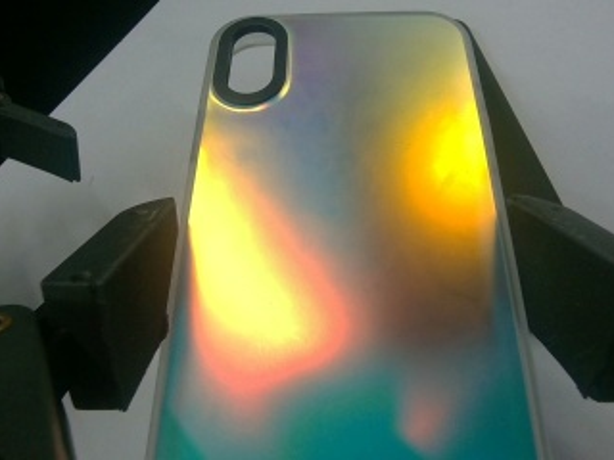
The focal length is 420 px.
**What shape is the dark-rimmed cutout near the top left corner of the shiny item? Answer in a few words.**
Elongated oval

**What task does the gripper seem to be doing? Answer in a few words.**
Grasping a phone case

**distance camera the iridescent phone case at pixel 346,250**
0.081 m.

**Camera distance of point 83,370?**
0.070 m.

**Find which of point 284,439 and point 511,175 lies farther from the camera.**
Point 511,175.

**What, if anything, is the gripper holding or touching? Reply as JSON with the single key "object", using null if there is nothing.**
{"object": "iridescent phone case"}

